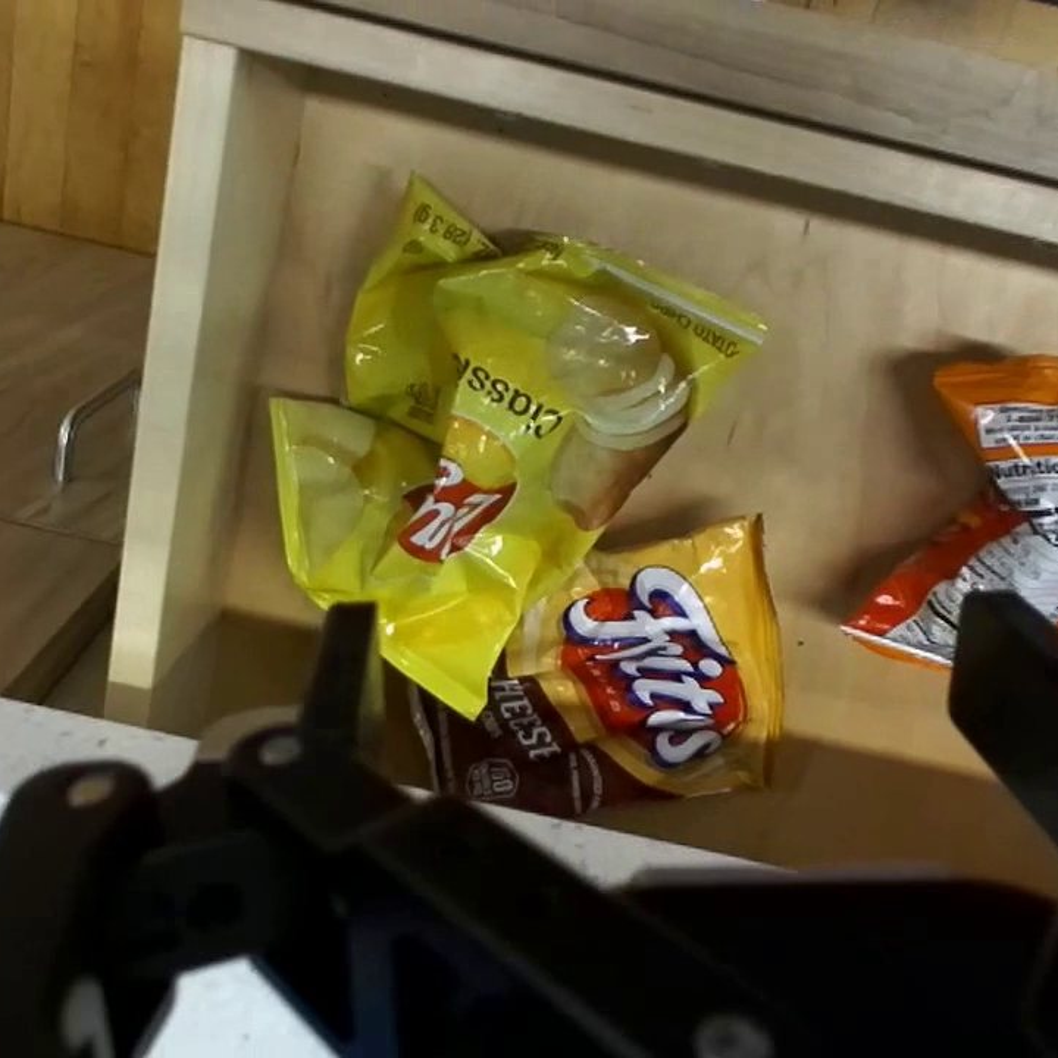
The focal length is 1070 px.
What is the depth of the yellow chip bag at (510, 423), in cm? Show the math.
Physical size ≈ 14.6 cm
Opposite edges: (397, 665), (594, 246)
Size in the image = √((594 - 397)² + (665 - 246)²) = 463 px
Depth = focal length · physical size / size in the image = 1070 · 14.6 / 463 = 33.7 cm
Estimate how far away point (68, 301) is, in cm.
76.7
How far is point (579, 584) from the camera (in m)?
0.357
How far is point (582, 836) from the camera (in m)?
0.276
